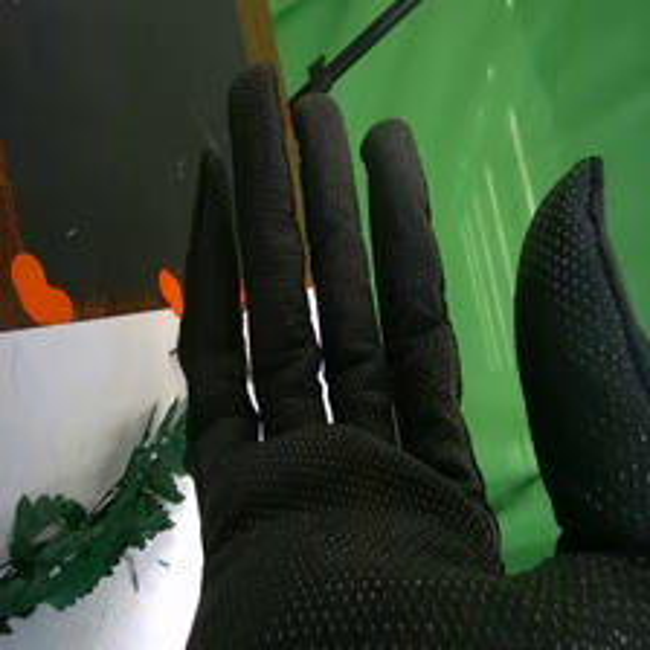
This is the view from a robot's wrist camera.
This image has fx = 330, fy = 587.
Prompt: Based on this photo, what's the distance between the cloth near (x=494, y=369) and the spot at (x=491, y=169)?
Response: 42.3 centimeters

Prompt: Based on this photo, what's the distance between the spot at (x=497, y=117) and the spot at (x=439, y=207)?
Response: 27.1 centimeters

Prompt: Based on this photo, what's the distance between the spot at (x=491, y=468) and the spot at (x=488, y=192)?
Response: 58.5 centimeters

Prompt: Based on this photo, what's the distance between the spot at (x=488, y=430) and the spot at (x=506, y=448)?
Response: 6.8 centimeters

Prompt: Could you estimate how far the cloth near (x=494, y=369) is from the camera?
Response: 123.5 centimeters

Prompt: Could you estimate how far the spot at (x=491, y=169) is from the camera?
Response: 122.1 centimeters

